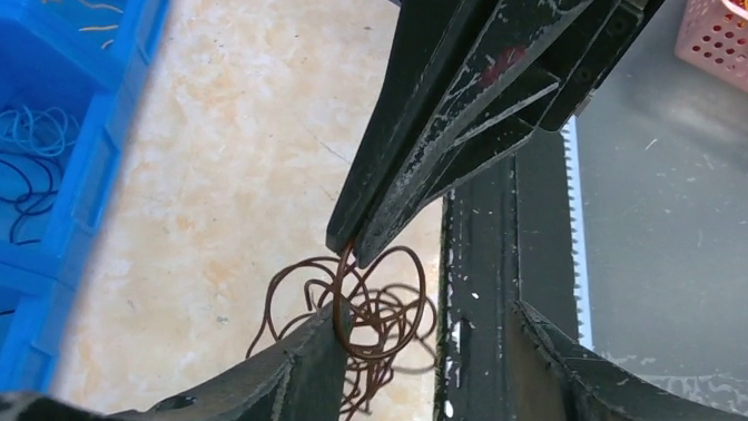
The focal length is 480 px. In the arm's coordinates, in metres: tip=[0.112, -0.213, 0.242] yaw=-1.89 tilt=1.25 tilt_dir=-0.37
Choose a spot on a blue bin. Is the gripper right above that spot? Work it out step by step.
Blue bin: pixel (47, 56)
Where the gripper would land: (381, 389)
Gap right in the image ≈ -0.233 m
Gap up in the image ≈ 0.195 m
Image right, in the arm's axes = (cos(yaw), sin(yaw)) = (cos(-1.89), sin(-1.89)) = (-0.314, -0.949)
Image up, in the arm's axes = (-sin(yaw), cos(yaw)) = (0.949, -0.314)
Move = gap right · image right + gap up · image up = -0.233 · (-0.314, -0.949) + 0.195 · (0.949, -0.314) = (0.258, 0.160) m
Goal = tip + move = (0.112, -0.213) + (0.258, 0.160) = (0.370, -0.053) m
Distance to move = √(0.258² + 0.160²) = 0.304 m
Lined up (within 0.02 m)? 0.304 ≥ 0.02, so no
